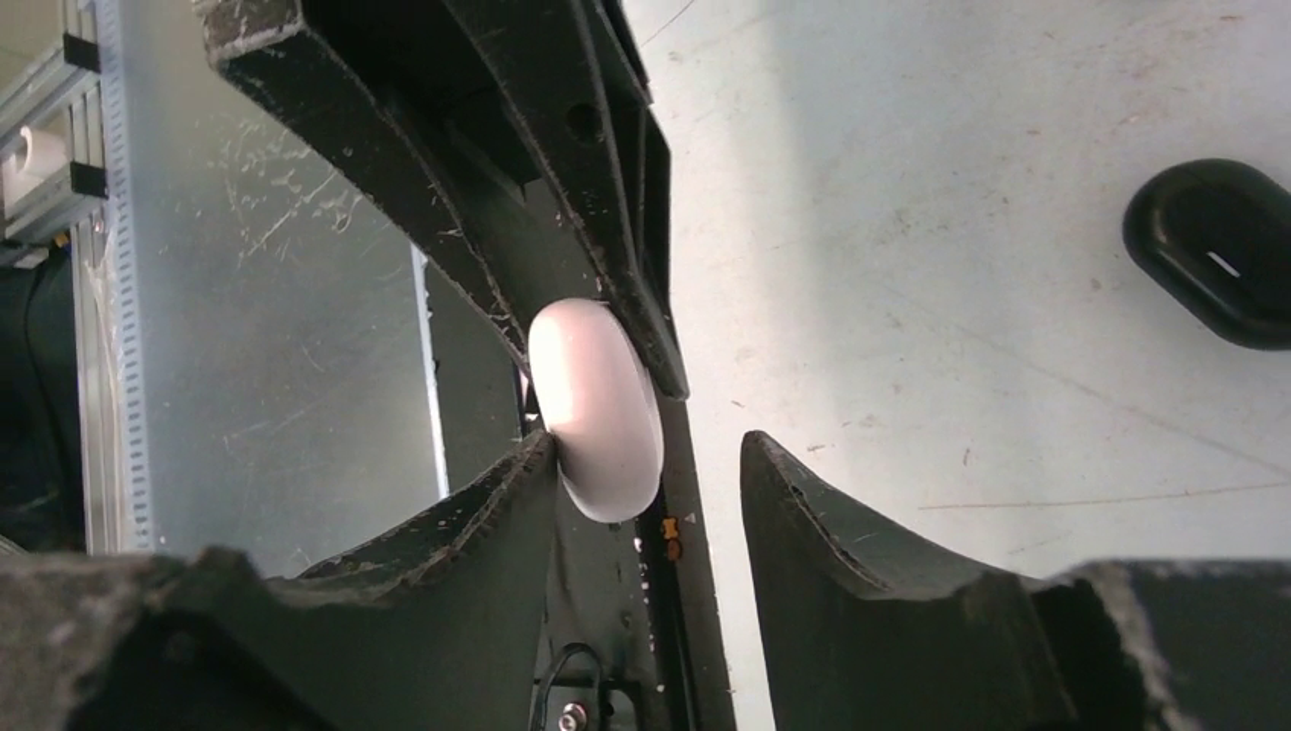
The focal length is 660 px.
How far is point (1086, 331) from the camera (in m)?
0.231
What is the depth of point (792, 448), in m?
0.281
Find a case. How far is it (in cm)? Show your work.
Location: (597, 404)
Opposite edges: (569, 299), (630, 518)
Span in pixels = √((630 − 569)² + (518 − 299)²) = 227 px
Real span ≈ 5.5 cm
Distance from the camera = focal length × real span / span in pixels = 660 × 5.5 / 227 = 16.0 cm
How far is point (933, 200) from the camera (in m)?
0.256
